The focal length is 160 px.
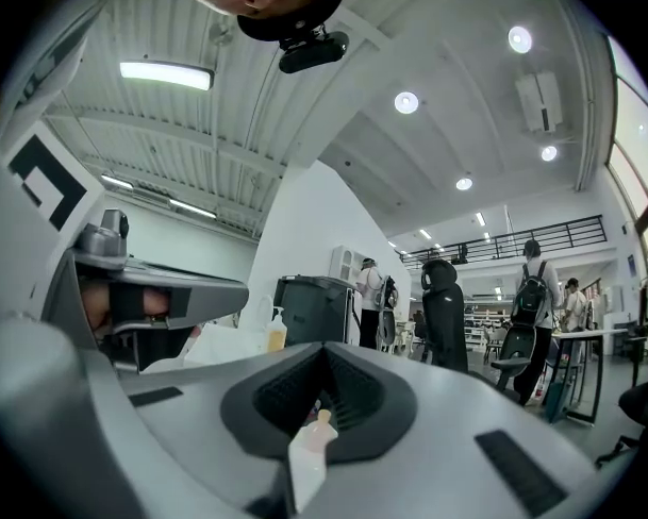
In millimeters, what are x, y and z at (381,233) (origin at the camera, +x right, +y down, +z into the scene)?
(1409, -642, 3797)

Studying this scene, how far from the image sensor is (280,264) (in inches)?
61.39

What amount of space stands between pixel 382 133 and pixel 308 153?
4.213 m

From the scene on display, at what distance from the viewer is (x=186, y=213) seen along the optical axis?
145.69 inches

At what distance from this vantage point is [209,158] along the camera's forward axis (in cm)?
206.6

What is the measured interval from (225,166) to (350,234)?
259.9cm

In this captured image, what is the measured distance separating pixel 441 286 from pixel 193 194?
14.417 feet

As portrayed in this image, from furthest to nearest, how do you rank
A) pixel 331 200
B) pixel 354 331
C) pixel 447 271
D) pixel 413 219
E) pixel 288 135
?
pixel 413 219
pixel 331 200
pixel 288 135
pixel 354 331
pixel 447 271

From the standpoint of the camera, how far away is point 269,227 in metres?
1.574

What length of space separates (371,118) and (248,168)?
159.55 inches

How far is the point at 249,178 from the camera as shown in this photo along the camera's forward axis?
2.468m

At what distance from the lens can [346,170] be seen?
18.564ft

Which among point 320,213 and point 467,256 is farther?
point 467,256

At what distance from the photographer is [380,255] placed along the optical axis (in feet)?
11.785

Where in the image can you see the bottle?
(310,454)

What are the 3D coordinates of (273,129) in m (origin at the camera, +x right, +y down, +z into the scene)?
(-0.587, -1.537, 1.550)

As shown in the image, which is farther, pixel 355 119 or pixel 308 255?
pixel 355 119

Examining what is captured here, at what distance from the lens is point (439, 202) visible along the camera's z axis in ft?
18.051
